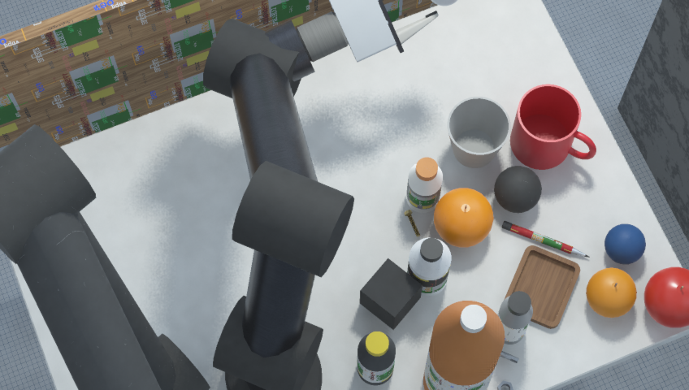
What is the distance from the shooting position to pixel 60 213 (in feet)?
4.726

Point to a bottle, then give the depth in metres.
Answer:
(464,348), 1.745 metres

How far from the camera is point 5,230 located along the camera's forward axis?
4.633 feet

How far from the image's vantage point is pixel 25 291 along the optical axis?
80.62 inches

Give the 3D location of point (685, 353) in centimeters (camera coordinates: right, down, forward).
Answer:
(65.6, 30.6, 282.3)

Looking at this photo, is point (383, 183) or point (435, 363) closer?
point (435, 363)

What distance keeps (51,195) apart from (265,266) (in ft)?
1.080

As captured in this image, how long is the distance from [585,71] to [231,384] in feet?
4.451

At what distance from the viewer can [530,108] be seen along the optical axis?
2111mm

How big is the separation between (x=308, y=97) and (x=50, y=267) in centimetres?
79.0

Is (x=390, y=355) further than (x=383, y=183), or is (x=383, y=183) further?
(x=383, y=183)

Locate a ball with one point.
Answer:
(517,189)

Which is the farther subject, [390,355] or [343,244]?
[343,244]

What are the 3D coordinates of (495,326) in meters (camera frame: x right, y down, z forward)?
(0.181, 0.158, 1.761)

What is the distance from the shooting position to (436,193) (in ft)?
6.675

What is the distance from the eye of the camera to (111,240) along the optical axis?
2.074 meters

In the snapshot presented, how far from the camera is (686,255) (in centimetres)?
289.5

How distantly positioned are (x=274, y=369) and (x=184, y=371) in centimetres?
12.9

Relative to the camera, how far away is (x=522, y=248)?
2070mm
